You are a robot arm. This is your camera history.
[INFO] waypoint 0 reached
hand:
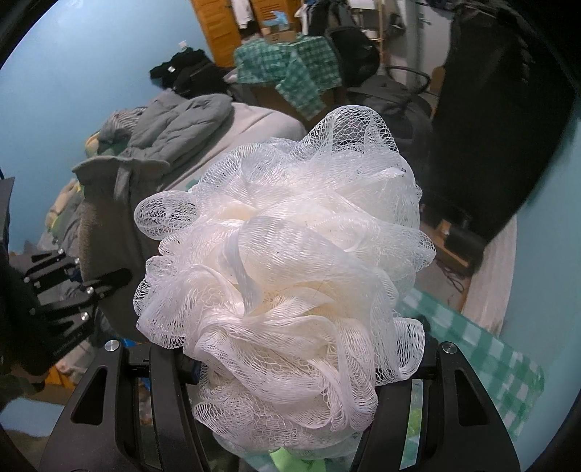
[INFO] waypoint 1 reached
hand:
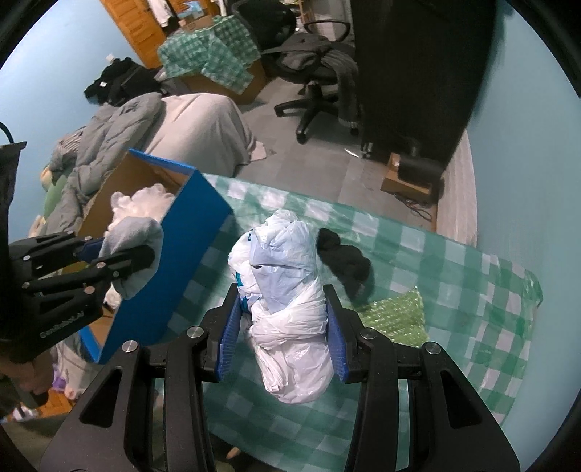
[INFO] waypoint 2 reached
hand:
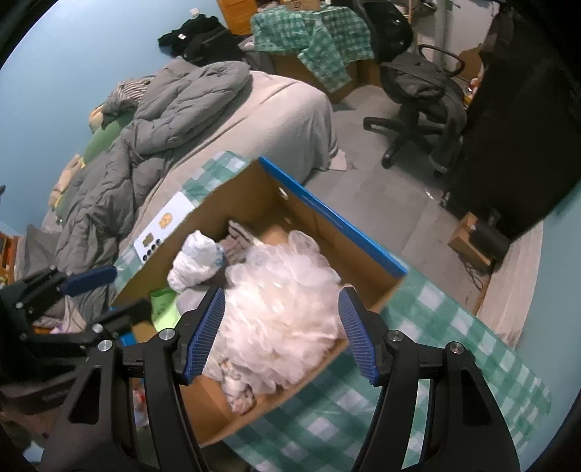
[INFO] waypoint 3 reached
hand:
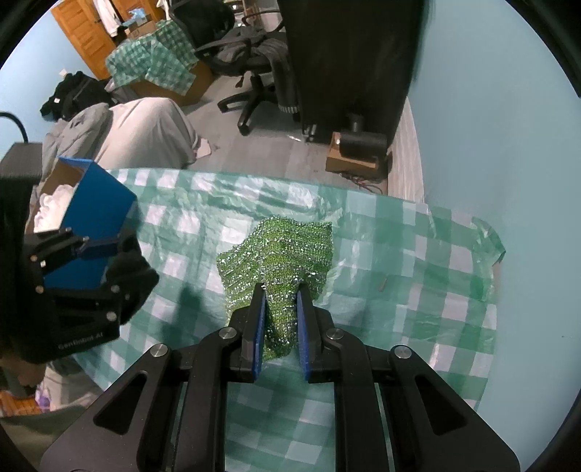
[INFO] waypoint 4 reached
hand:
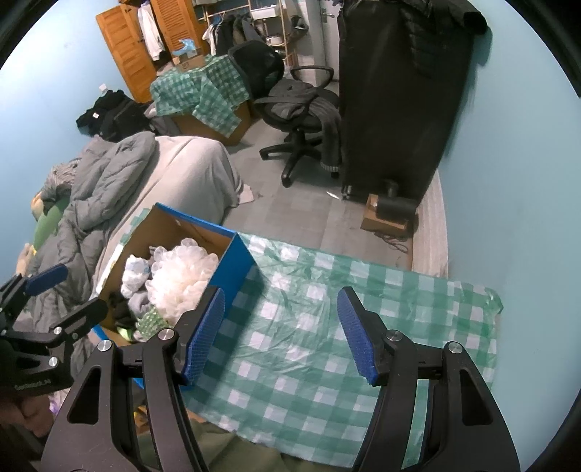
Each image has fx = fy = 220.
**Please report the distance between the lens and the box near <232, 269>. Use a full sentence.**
From the viewpoint of this photo, the box near <232, 269> is 38 centimetres away.

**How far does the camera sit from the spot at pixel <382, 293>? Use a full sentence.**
The camera is separated from the spot at pixel <382, 293> by 37 centimetres.

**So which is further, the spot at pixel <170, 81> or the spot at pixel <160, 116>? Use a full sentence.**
Between the spot at pixel <170, 81> and the spot at pixel <160, 116>, the greater distance from the camera belongs to the spot at pixel <160, 116>.

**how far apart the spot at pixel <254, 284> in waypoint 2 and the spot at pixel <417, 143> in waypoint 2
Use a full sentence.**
Going straight from the spot at pixel <254, 284> in waypoint 2 to the spot at pixel <417, 143> in waypoint 2 covers 135 centimetres.

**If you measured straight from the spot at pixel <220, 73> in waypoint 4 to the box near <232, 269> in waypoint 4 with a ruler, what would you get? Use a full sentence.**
The real-world distance between the spot at pixel <220, 73> in waypoint 4 and the box near <232, 269> in waypoint 4 is approximately 165 centimetres.

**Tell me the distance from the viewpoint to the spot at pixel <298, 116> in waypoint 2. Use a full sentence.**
The spot at pixel <298, 116> in waypoint 2 appears at a camera distance of 89 centimetres.

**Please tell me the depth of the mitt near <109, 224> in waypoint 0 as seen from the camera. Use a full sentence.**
The mitt near <109, 224> in waypoint 0 sits 14 centimetres from the camera.

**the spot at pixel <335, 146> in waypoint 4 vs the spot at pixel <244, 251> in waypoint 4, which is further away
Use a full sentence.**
For the spot at pixel <335, 146> in waypoint 4 versus the spot at pixel <244, 251> in waypoint 4, the deeper object is the spot at pixel <335, 146> in waypoint 4.

